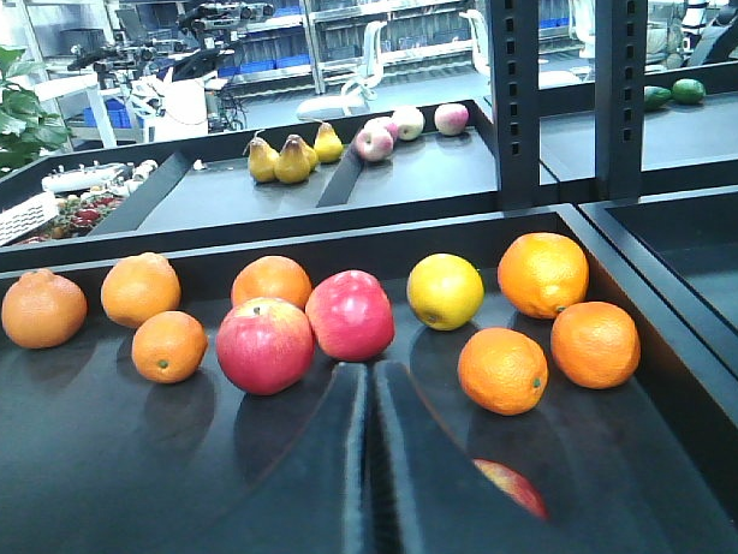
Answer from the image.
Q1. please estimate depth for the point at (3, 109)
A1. 2205 mm.

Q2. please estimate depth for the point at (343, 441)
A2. 87 mm.

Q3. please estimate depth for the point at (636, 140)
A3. 734 mm.

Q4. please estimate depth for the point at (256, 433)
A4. 548 mm.

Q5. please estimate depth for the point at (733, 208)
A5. 735 mm.

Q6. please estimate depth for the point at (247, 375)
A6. 563 mm.

